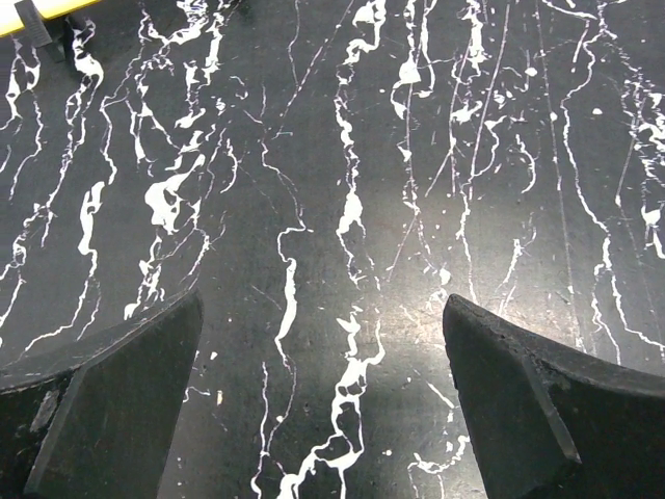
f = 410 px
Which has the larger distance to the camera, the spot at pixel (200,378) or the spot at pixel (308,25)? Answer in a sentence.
I'd go with the spot at pixel (308,25).
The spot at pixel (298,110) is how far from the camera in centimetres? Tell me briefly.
28.0 centimeters.
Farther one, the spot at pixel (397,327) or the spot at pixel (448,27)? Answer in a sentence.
The spot at pixel (448,27) is the farther one.
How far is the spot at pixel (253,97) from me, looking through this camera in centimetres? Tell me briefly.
Roughly 28.7 centimeters from the viewpoint.
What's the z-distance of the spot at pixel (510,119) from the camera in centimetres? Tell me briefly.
Maybe 26.0 centimeters.
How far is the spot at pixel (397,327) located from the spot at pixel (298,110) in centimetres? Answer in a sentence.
I get 15.9 centimeters.
